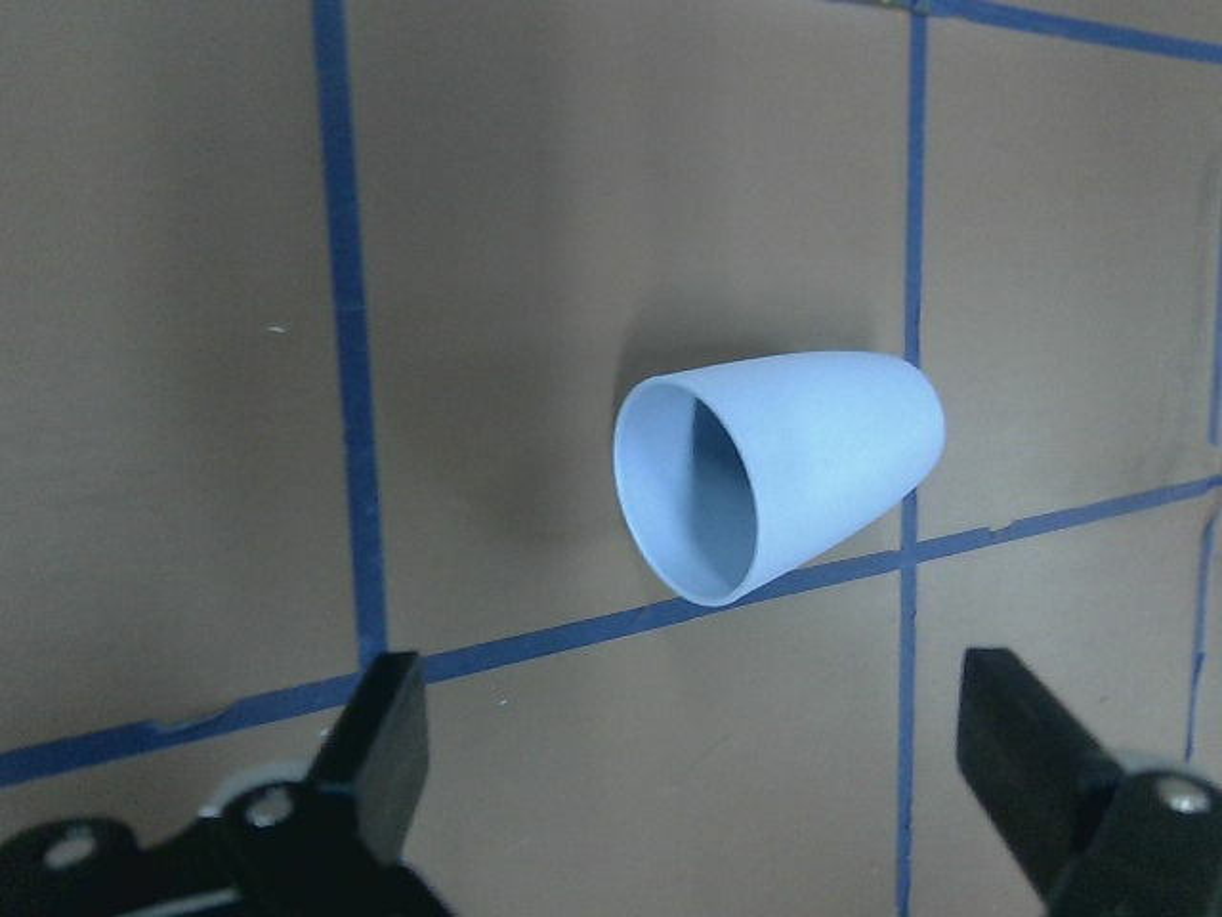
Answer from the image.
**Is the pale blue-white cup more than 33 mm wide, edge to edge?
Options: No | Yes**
Yes

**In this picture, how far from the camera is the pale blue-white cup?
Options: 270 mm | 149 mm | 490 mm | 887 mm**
270 mm

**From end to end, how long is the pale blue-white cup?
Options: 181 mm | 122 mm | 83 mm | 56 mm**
122 mm

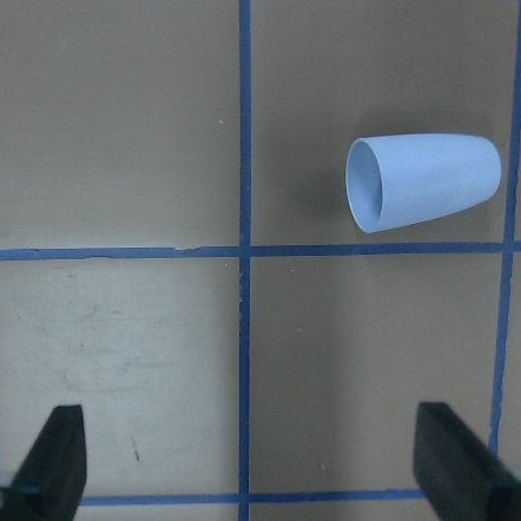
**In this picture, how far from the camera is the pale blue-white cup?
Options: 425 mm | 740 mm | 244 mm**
425 mm

